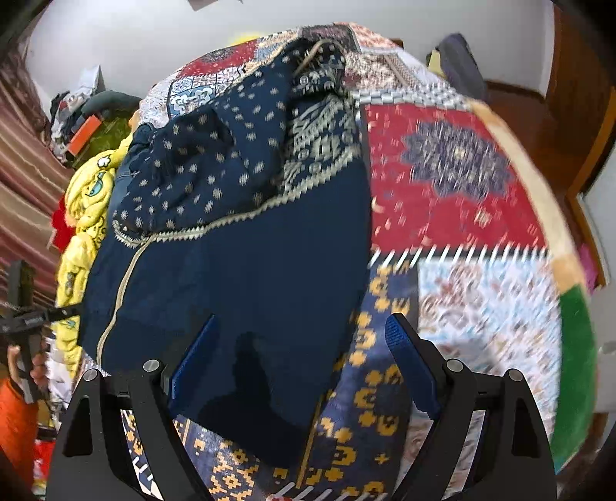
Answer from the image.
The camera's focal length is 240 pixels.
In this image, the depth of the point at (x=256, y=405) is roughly 102 mm.
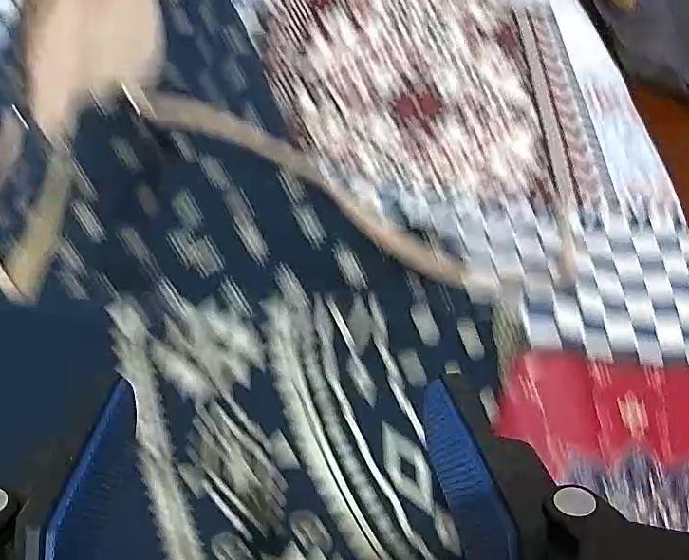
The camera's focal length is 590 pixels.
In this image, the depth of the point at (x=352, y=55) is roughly 392 mm.
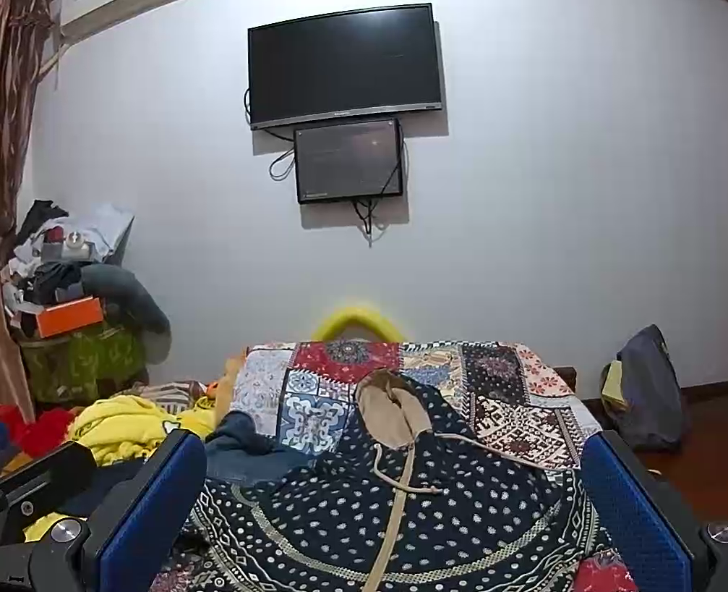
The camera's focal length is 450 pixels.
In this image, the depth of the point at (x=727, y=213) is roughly 1491 mm.
